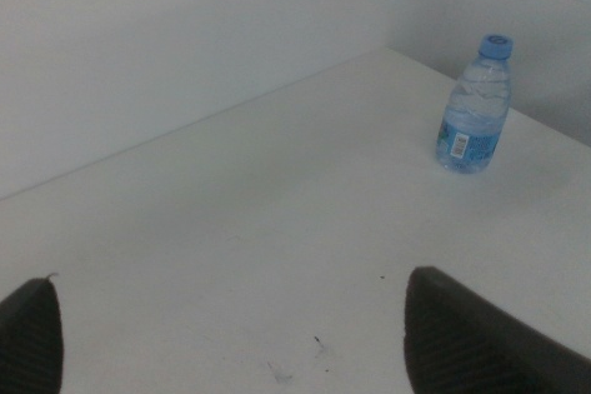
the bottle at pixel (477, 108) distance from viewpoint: 617 mm
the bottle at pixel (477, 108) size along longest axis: 163 mm
